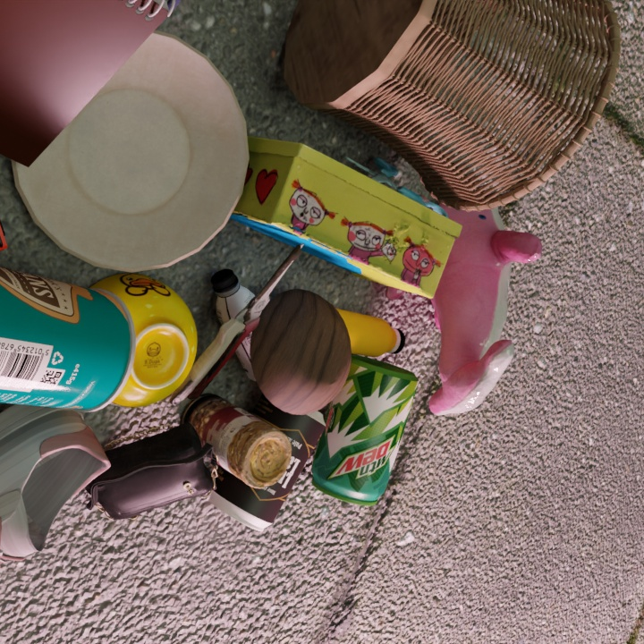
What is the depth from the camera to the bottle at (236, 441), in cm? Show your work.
Edge pixels: (187, 405), (285, 471)
Actual size across the view ≈ 11.0 cm
Size in the image = √((285 - 187)² + (471 - 405)²) = 118 px
Focal length ≈ 820 px
Depth = focal length · actual size / size in the image = 820 · 11.0 / 118 = 76.4 cm
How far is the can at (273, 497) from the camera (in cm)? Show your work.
Edge pixels: (317, 411), (262, 531)
Actual size across the view ≈ 13.0 cm
Size in the image = √((317 - 262)² + (531 - 411)²) = 132 px
Depth = focal length · actual size / size in the image = 820 · 13.0 / 132 = 80.8 cm
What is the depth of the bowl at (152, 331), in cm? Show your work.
Edge pixels: (141, 274), (141, 406)
Actual size across the view ≈ 11.3 cm
Size in the image = 406 - 274 = 132 px
Depth = focal length · actual size / size in the image = 820 · 11.3 / 132 = 70.2 cm
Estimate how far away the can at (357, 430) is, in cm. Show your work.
Edge pixels: (385, 362), (341, 500)
Actual size across the view ≈ 15.4 cm
Size in the image = √((385 - 341)² + (500 - 362)²) = 145 px
Depth = focal length · actual size / size in the image = 820 · 15.4 / 145 = 87.1 cm
